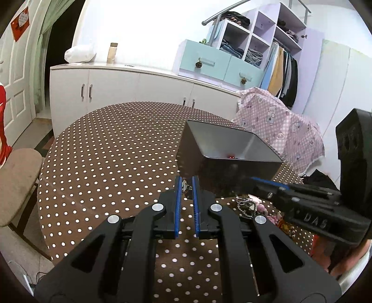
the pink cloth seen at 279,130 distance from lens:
749 millimetres.
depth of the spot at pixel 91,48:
886 millimetres.
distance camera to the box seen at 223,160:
145 millimetres.
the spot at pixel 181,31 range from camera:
1046 millimetres.
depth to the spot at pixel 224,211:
73 millimetres.
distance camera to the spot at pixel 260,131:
912 millimetres.
